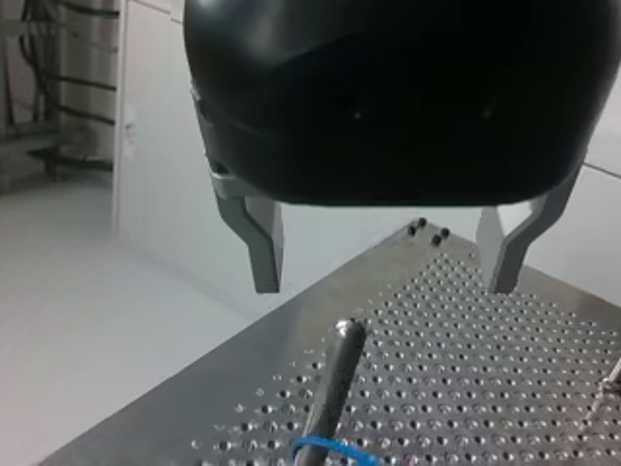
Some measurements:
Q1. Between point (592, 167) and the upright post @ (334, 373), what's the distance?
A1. 930 mm

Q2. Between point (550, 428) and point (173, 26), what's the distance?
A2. 1259 mm

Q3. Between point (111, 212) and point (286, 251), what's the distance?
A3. 772 mm

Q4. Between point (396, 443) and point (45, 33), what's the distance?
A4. 1777 mm

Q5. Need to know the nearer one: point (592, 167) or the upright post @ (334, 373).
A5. Going with the upright post @ (334, 373).

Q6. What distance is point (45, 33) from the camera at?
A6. Its depth is about 1776 mm.

